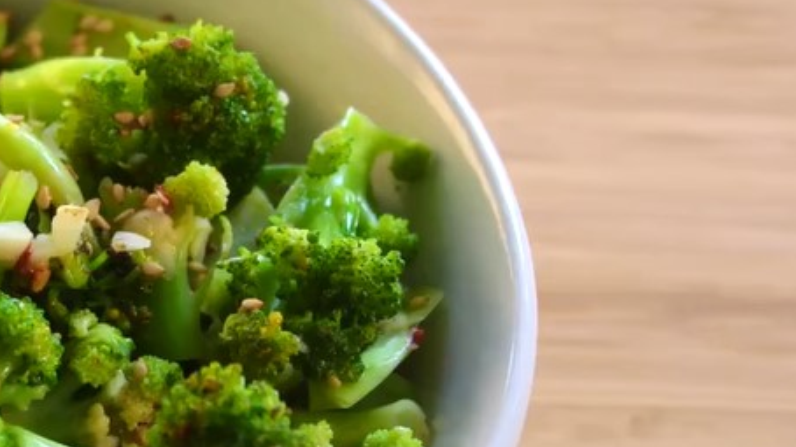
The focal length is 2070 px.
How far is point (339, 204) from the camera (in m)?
0.379
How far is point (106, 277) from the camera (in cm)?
35.8
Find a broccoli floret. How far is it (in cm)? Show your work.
Location: (176, 111)
Edge pixels: (63, 127), (281, 97)
Apparent size = sqrt((281 - 63)^2 + (127 - 97)^2) = 220 px
Real size ≈ 4.0 cm
Distance = focal length * real size / apparent size = 2070 * 4.0 / 220 = 37.6 cm
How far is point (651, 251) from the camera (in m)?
0.472
